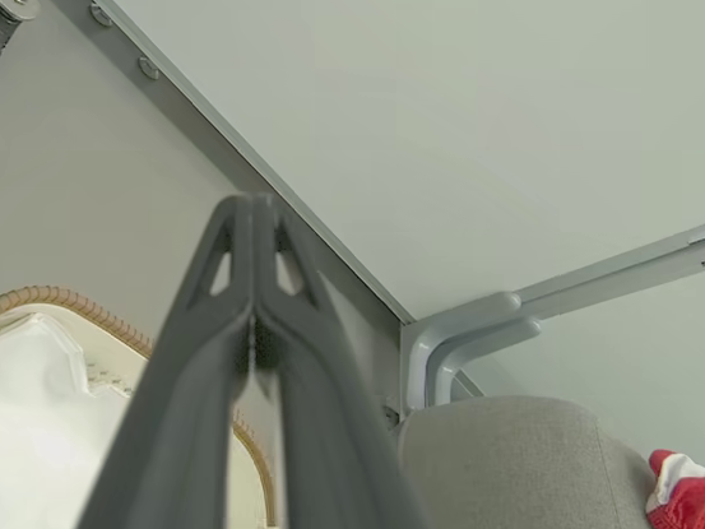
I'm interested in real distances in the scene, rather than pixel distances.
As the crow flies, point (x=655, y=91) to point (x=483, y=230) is 0.266 metres.
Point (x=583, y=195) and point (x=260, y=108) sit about 0.421 metres from each other.
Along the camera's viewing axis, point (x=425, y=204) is 0.865 metres out.
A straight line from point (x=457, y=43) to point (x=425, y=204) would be 0.236 metres long.
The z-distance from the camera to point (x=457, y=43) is 0.696 metres.
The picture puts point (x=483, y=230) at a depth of 0.890 metres.
